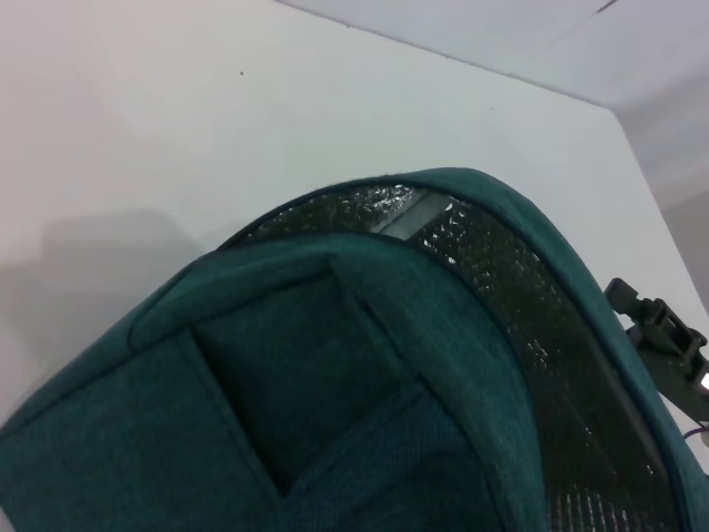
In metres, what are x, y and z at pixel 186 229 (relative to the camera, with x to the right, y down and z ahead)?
(-0.083, -0.020, 0.351)

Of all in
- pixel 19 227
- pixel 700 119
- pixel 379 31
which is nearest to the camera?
pixel 19 227

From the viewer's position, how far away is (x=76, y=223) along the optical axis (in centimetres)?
31.0

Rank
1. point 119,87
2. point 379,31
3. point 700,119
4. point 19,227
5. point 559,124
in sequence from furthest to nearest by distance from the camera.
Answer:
point 700,119 > point 559,124 > point 379,31 > point 119,87 > point 19,227

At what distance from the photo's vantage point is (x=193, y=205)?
0.360m

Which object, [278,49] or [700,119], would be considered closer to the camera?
[278,49]

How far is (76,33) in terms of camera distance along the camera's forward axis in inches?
13.81

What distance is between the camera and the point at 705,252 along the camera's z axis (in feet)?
5.098

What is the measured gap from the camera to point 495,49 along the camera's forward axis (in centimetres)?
62.5

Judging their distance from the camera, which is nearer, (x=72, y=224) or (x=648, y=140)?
(x=72, y=224)

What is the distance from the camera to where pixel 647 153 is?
1.102 meters

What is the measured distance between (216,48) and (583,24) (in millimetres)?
375

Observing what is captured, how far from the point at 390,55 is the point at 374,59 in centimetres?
2.4

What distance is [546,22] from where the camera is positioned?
0.605 meters

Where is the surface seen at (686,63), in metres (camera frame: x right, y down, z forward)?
(0.391, -0.237, 0.786)

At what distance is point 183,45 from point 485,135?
1.029 feet

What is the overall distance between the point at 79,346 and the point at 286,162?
0.183 meters

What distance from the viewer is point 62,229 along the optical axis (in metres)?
0.304

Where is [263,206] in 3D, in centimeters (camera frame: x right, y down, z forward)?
(-4.9, -3.7, 39.4)

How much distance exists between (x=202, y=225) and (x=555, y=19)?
1.348 ft

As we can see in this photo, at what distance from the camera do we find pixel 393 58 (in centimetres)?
55.8

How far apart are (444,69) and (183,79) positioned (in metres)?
0.293

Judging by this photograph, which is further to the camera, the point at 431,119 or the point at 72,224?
the point at 431,119
